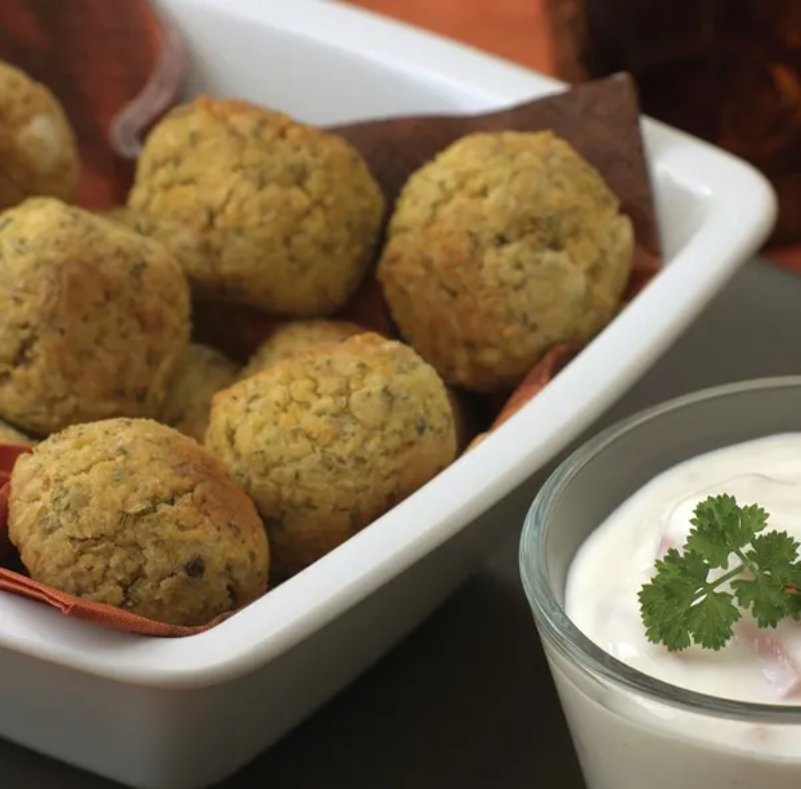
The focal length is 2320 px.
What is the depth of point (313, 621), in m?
0.338
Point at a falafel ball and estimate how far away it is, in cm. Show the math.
Location: (136, 521)
Edge pixels: (14, 475), (267, 572)
Apparent size = sqrt((267 - 14)^2 + (572 - 475)^2) = 271 px
True size: about 4.1 cm
Depth = focal length * true size / apparent size = 2320 * 4.1 / 271 = 35.1 cm
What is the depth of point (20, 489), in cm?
35.7
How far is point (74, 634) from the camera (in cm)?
33.9
